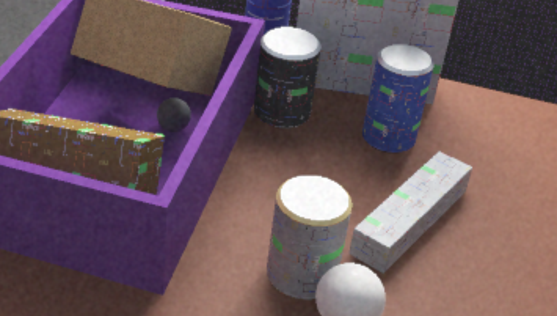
What is the distance between pixel (220, 162) and the can @ (286, 77), measured point to point in centimetres? Reply in plain English. -> The distance is about 14.0 cm.
Not the pixel distance, the real one: how far is the box @ (410, 211) from pixel (184, 135) in centimetres? Reply in plain English. -> About 29.7 cm apart.
From the camera's point of view, is pixel (123, 106) more than 70 cm away? Write 1 for yes and 0 for no. -> 1
Please report the distance between the lens and the can @ (286, 77). Measure in centimetres. Reply in plain English. -> It's roughly 114.9 cm from the lens.
How much greater is the camera distance to pixel (352, 19) than to pixel (154, 180) in centimetres? Reply in plain English. -> Around 23.0 cm, I think.
What distance is pixel (201, 44) from the camera at in centimetres? Reply in plain English. -> Roughly 107.5 cm.
is pixel (556, 80) behind pixel (184, 135) depth-wise
Write 1 for yes and 0 for no. -> 1
Check whether the distance from the camera to pixel (220, 162) exceeds 230 cm. Write 1 for yes and 0 for no. -> 0
